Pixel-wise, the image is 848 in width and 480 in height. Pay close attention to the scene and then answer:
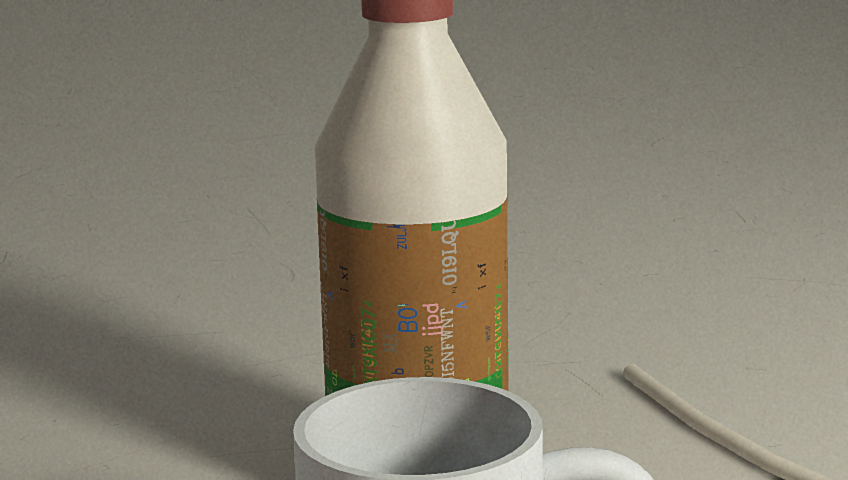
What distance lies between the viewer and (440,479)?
431 millimetres

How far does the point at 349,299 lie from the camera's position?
561 millimetres

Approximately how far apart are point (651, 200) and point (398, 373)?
418mm

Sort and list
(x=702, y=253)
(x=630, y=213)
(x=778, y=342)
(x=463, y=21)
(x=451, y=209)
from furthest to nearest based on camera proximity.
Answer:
(x=463, y=21)
(x=630, y=213)
(x=702, y=253)
(x=778, y=342)
(x=451, y=209)

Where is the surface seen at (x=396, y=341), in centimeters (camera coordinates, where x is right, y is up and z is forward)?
(-0.9, -3.3, 55.7)

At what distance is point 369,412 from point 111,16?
3.646 ft

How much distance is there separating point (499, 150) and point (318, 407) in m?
0.12

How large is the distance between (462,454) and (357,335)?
8.0 cm

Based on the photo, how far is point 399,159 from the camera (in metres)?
0.54

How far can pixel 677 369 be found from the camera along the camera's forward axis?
0.71 meters

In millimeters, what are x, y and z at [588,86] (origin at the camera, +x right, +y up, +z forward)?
(119, 111, 1226)

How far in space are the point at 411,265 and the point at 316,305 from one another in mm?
255

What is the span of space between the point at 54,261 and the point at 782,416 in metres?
0.39

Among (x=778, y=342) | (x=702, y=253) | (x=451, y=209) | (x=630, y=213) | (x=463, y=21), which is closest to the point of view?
(x=451, y=209)

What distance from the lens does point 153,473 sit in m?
0.63

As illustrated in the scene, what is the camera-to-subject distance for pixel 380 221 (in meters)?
0.55

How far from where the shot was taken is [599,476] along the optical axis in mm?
465

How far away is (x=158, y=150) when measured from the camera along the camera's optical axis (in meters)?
1.08

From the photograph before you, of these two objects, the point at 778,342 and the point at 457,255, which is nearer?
the point at 457,255

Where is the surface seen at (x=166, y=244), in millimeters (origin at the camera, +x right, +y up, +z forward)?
(-136, -2, 892)

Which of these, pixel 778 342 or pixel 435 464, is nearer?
pixel 435 464

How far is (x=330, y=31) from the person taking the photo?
4.750 ft

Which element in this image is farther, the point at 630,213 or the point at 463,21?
the point at 463,21
